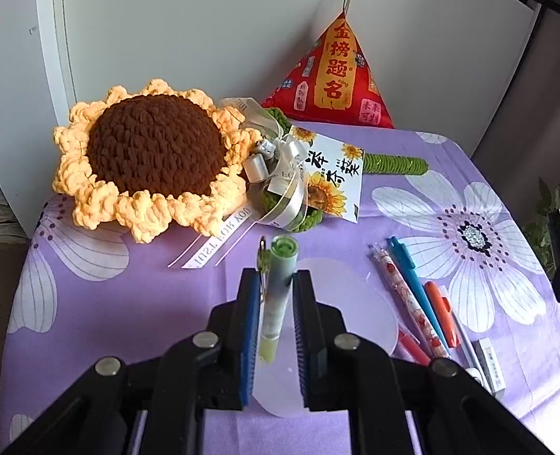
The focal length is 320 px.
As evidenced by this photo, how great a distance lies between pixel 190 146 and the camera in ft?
0.843

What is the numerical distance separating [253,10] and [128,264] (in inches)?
18.22

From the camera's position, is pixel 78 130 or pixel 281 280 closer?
pixel 281 280

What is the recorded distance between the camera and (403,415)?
0.054m

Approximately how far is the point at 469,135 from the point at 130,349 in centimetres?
94.7

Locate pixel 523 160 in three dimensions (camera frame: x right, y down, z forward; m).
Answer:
(0.696, -0.172, 0.699)

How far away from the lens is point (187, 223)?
0.241 m

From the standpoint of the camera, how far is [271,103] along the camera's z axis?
1.629 ft

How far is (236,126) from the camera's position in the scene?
0.309 m

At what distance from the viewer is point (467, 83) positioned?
0.640 metres

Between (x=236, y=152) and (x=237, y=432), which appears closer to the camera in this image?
(x=237, y=432)

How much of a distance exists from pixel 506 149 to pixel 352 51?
2.101ft

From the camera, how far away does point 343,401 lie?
0.233 feet

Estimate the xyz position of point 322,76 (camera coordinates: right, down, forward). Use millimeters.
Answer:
(67, -238, 463)

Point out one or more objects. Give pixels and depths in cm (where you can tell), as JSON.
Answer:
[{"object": "green pen", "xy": [276, 291], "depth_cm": 12.3}, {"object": "frosted cup", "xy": [345, 306]}]

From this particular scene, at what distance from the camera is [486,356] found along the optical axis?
22.8cm

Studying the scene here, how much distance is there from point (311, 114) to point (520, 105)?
690 mm

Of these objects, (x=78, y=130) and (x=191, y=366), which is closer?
(x=191, y=366)
